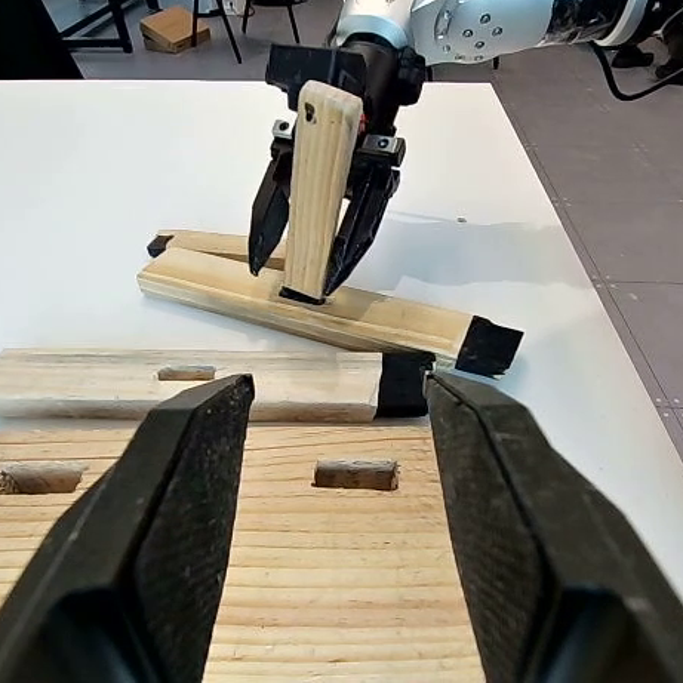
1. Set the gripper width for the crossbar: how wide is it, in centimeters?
About 2.7 cm across.
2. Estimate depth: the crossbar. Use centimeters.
Looks like 21.5 cm.
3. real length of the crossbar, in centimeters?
About 9.9 cm.
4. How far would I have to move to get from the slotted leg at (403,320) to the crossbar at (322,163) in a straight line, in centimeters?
Best guess: 9.9 cm.
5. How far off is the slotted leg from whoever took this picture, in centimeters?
It's 26.4 cm away.
